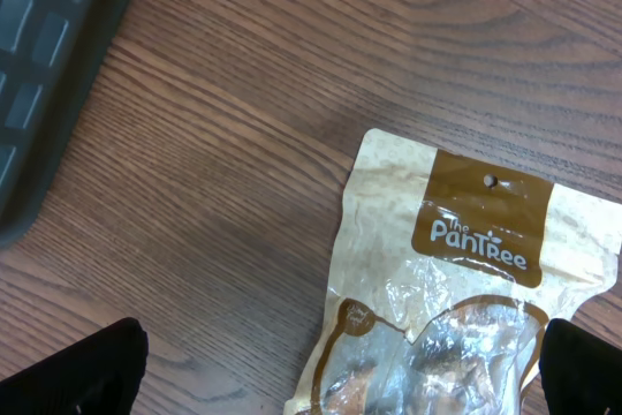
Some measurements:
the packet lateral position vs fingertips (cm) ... right: 7.5
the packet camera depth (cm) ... 19.8
